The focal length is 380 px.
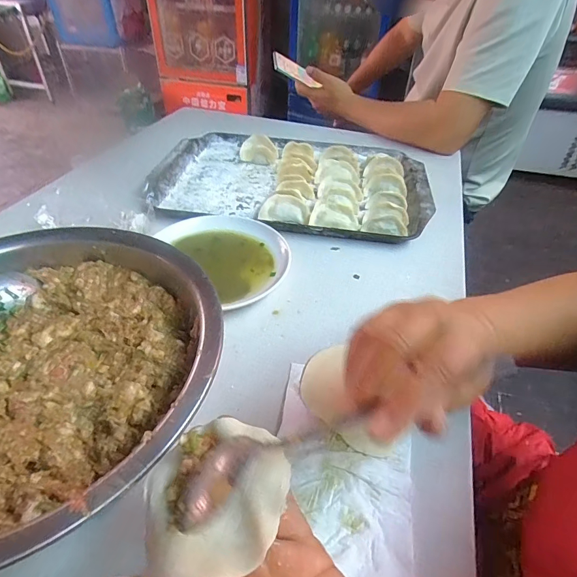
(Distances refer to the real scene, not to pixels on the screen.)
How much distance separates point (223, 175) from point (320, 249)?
9.80 inches

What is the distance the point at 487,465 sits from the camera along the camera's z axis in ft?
1.469

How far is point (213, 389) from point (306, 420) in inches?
3.38

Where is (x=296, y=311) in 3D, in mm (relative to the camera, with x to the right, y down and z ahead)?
(8, 24, 416)

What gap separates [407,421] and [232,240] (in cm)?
34.6

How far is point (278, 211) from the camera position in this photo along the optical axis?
20.77 inches

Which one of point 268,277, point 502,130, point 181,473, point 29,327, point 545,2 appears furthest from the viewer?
point 502,130

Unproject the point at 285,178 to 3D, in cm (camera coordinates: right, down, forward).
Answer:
(-0.4, -17.0, 58.5)

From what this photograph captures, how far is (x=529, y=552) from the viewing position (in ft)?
0.840

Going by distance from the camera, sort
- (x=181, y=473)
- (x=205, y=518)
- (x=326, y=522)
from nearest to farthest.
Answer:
(x=205, y=518) → (x=181, y=473) → (x=326, y=522)

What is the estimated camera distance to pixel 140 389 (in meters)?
0.266

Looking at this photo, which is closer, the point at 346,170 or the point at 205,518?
the point at 205,518

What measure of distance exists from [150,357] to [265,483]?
5.06 inches

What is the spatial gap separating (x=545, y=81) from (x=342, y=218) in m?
0.584

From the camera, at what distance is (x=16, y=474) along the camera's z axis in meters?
0.225

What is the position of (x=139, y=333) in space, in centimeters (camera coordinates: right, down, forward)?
(-11.5, 3.4, 29.4)

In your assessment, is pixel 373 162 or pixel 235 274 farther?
pixel 373 162

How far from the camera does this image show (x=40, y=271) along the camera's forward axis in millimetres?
326

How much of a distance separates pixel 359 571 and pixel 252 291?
26.6 cm

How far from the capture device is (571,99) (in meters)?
1.962

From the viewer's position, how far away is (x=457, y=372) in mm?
197

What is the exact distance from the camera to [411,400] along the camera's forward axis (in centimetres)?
19.0

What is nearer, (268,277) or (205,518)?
(205,518)
